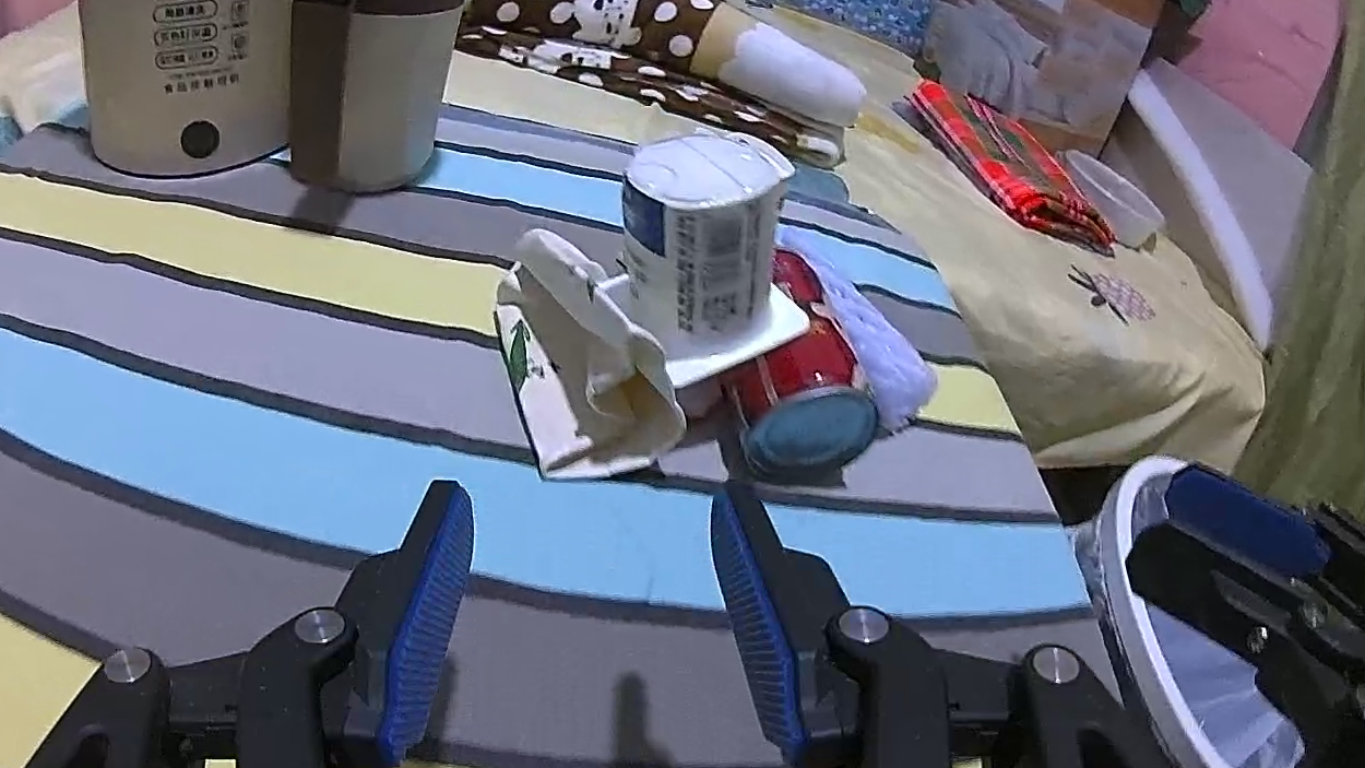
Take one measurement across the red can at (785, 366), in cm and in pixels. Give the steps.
Physical span ~ 4.7 cm
Endpoints: (726, 391), (848, 341)
Span in pixels = sqrt((848 - 726)**2 + (391 - 341)**2) = 132 px
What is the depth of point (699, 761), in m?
0.151
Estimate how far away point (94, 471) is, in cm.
16.4
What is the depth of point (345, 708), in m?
0.064
